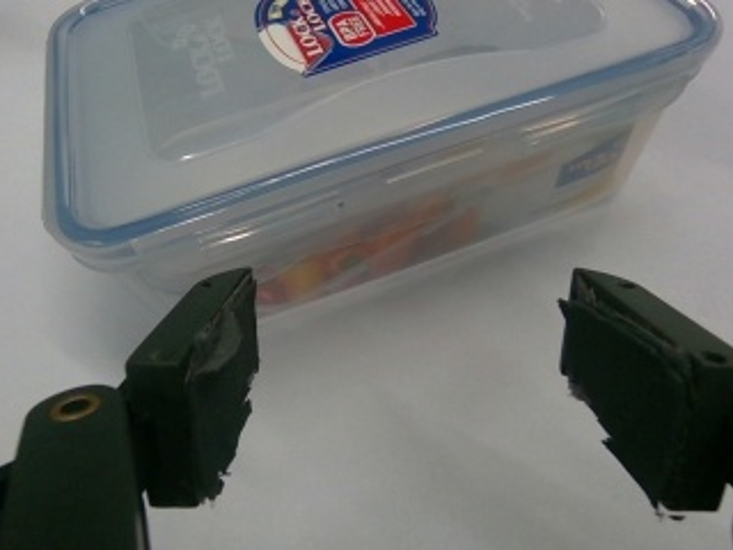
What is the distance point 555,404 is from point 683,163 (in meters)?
0.128

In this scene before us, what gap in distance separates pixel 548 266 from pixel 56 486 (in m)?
0.176

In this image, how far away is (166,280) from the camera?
138mm

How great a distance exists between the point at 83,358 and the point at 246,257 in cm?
9.0

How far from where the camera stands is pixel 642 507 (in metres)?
0.148

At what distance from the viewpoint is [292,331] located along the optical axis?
187mm

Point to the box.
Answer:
(365,138)

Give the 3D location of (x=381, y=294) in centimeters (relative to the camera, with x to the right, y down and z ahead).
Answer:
(0.6, 0.7, 19.2)

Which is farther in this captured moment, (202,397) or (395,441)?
(395,441)

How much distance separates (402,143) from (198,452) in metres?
0.092

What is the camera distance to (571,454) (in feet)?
0.515

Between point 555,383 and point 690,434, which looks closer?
point 690,434

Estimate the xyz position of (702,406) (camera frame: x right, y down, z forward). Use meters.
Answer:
(0.045, 0.018, 0.066)

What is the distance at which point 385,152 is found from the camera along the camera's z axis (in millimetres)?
132

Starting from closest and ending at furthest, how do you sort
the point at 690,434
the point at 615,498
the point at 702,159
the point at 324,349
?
the point at 690,434 < the point at 615,498 < the point at 324,349 < the point at 702,159

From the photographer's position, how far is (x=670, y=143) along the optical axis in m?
0.221

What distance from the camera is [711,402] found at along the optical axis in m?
0.066

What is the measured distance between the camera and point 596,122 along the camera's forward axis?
0.154 m
